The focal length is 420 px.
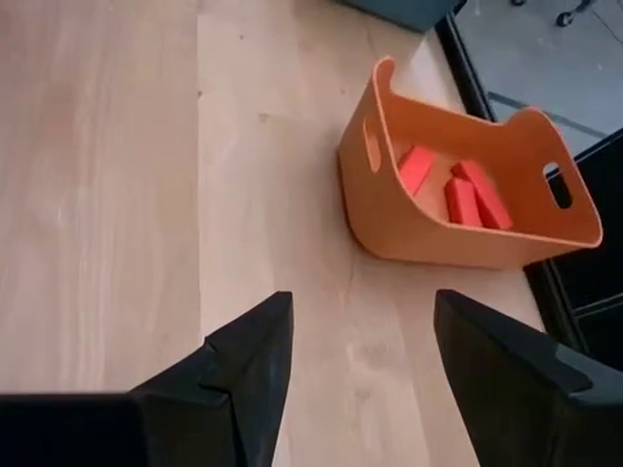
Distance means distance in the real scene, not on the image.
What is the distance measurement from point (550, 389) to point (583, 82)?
149.06 inches

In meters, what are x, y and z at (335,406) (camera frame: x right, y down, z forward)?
(0.015, 0.105, 0.252)

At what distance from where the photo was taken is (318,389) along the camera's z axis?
0.827ft

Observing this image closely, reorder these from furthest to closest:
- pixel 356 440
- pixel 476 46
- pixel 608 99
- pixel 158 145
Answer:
1. pixel 608 99
2. pixel 476 46
3. pixel 158 145
4. pixel 356 440

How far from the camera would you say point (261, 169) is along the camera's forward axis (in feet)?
1.01

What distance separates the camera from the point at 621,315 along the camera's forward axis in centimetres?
116.7

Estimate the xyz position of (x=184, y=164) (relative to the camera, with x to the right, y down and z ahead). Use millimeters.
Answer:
(-84, -46, 283)

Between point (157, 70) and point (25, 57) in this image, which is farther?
point (157, 70)

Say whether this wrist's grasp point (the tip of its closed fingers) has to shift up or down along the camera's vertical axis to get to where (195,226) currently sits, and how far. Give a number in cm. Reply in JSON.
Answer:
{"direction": "up", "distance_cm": 2.3}

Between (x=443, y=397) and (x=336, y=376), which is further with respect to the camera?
(x=443, y=397)

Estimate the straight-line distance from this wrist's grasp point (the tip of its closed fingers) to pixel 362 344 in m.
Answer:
0.18

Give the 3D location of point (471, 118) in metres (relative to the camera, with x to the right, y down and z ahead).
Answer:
(0.143, -0.103, 0.369)

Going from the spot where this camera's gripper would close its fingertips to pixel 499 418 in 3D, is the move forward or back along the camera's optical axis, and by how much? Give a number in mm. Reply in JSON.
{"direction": "back", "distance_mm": 36}

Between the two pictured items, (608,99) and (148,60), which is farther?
(608,99)

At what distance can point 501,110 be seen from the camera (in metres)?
2.29

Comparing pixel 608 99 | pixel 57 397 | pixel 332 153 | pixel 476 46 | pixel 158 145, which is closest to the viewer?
pixel 57 397

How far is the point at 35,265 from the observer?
0.22m

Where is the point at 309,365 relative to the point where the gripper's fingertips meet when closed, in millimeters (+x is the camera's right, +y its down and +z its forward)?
(-15, 62, 148)

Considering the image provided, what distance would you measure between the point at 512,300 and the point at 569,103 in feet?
9.91

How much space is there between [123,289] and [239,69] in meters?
0.21

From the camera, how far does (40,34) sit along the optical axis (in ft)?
0.92

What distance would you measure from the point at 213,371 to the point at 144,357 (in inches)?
6.99

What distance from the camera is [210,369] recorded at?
2.52 inches

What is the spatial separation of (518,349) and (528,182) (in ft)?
1.19

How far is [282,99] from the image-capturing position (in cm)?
35.2

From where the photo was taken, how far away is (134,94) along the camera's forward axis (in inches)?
11.44

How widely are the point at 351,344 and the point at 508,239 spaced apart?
0.411 feet
